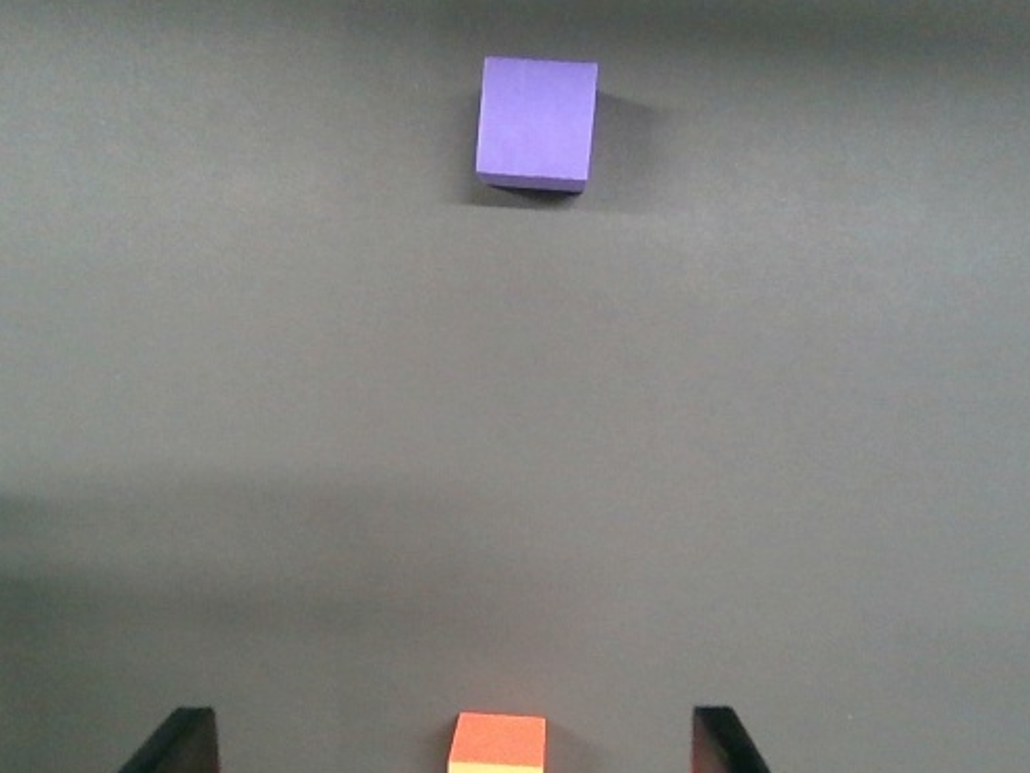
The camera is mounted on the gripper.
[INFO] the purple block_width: 2.4 inches
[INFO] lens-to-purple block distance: 17.2 inches
